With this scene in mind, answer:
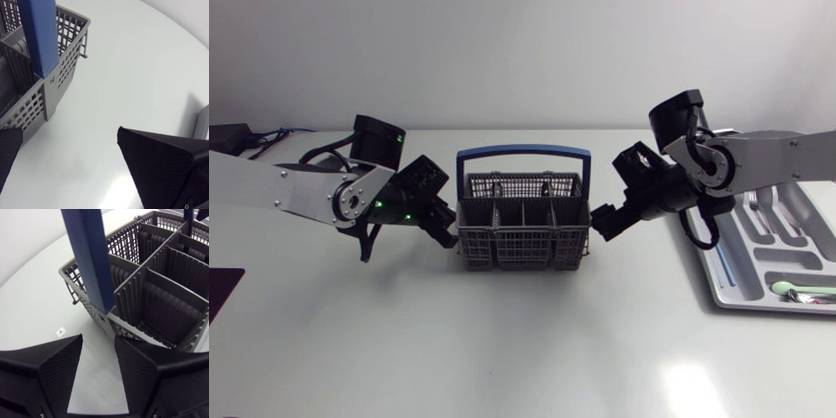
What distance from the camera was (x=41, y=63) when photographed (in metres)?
0.102

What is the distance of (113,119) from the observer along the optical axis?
0.788ft

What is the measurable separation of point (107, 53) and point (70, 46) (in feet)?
0.513

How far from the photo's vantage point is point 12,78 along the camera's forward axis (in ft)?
0.545

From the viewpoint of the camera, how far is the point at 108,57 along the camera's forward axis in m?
0.284

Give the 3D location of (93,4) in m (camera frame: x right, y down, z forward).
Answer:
(-0.016, -0.261, 0.348)

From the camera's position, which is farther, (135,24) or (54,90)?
(135,24)

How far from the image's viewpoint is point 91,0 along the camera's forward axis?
0.354 m

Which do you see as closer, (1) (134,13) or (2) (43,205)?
(2) (43,205)

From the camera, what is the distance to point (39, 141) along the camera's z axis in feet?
0.638

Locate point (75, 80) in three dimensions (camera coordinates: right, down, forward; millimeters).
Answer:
(-46, -39, 245)

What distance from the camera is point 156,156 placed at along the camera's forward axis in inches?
2.66

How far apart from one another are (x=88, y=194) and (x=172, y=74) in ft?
0.939

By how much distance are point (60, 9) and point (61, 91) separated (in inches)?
4.25

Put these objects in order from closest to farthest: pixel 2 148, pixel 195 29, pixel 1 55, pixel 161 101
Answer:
pixel 2 148
pixel 1 55
pixel 161 101
pixel 195 29

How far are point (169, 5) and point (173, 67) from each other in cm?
26.4

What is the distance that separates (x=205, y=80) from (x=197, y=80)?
0.041 m

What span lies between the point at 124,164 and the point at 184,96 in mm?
197

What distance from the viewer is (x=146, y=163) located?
76 millimetres

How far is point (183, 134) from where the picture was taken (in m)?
0.271

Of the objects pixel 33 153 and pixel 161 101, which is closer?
pixel 33 153

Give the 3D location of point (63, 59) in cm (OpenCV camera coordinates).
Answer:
(-3.7, -4.2, 13.4)

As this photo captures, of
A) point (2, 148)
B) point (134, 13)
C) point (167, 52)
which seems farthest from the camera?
point (134, 13)
